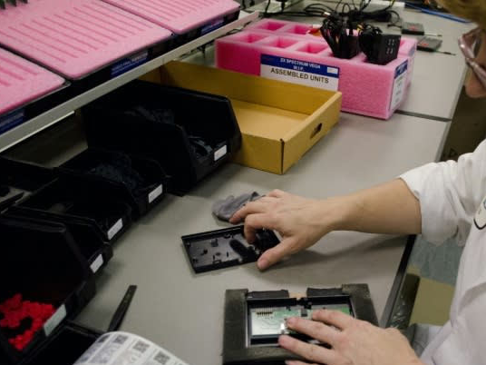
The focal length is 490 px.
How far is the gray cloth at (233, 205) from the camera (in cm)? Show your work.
Opposite edges: (217, 219), (254, 191)
Physical span ~ 9.5 cm
Apparent span = sqrt((254 - 217)**2 + (219 - 191)**2) = 46 px
Depth = focal length * physical span / apparent span = 490 * 9.5 / 46 = 101.2 cm
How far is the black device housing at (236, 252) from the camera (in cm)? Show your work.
Opposite edges: (186, 256), (277, 237)
Physical span ~ 17.3 cm
Apparent span = sqrt((277 - 186)**2 + (256 - 237)**2) = 93 px
Depth = focal length * physical span / apparent span = 490 * 17.3 / 93 = 91.2 cm
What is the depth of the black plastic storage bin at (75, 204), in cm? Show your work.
Opposite edges: (37, 191), (129, 226)
Physical span ~ 18.6 cm
Apparent span = sqrt((129 - 37)**2 + (226 - 191)**2) = 98 px
Depth = focal length * physical span / apparent span = 490 * 18.6 / 98 = 93.0 cm
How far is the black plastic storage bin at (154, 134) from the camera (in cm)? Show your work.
Opposite edges: (86, 137), (241, 137)
Physical span ~ 34.2 cm
Apparent span = 241 - 86 = 155 px
Depth = focal length * physical span / apparent span = 490 * 34.2 / 155 = 108.1 cm
